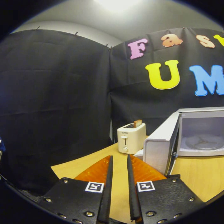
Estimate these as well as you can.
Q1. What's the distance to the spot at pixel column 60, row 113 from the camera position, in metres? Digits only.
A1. 0.759

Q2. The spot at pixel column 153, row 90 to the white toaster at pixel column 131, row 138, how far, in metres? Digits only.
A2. 0.576

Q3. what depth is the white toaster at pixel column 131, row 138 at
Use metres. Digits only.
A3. 0.521

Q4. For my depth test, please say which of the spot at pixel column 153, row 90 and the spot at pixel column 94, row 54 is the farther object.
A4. spot at pixel column 94, row 54

